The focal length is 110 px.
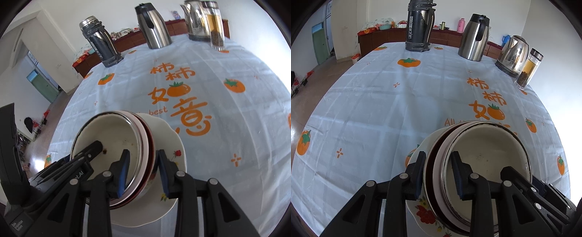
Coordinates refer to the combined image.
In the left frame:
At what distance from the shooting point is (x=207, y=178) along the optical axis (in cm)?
12.8

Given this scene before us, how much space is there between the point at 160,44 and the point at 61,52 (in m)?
3.361

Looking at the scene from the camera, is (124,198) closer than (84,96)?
Yes

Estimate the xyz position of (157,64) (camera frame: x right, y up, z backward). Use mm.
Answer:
(55, 216, -353)

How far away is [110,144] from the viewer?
0.165 m

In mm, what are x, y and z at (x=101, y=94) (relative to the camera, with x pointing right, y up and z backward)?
(-148, 111, -381)

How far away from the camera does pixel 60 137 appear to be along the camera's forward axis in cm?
36.4

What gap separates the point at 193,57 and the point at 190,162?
13.34 inches

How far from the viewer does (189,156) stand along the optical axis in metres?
0.158

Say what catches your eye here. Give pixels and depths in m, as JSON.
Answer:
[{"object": "plate", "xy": [171, 138], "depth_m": 0.143}]

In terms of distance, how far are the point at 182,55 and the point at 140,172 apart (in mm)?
417

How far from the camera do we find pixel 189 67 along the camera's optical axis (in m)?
0.279

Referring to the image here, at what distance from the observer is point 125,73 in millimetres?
406

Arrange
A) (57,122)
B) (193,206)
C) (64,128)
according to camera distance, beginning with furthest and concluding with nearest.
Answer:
(57,122)
(64,128)
(193,206)

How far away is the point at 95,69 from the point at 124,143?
2.399 feet

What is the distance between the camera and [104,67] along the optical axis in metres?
0.587

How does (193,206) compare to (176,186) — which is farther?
(176,186)

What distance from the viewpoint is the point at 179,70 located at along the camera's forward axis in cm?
28.7
